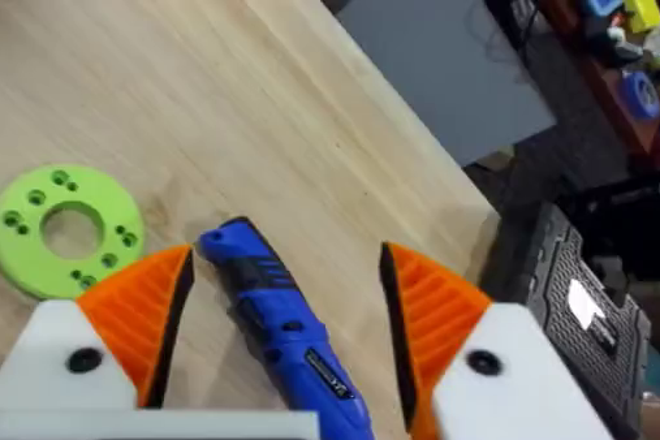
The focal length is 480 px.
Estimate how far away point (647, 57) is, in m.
1.188
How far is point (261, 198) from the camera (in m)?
0.401
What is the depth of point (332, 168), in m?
0.451
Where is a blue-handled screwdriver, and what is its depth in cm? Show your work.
Location: (270, 303)
Edge pixels: (266, 361), (324, 327)
Apparent span = √((324 - 266)² + (361 - 327)²) = 67 px
Real span ≈ 5.0 cm
Distance = focal length · real span / apparent span = 480 · 5.0 / 67 = 35.8 cm
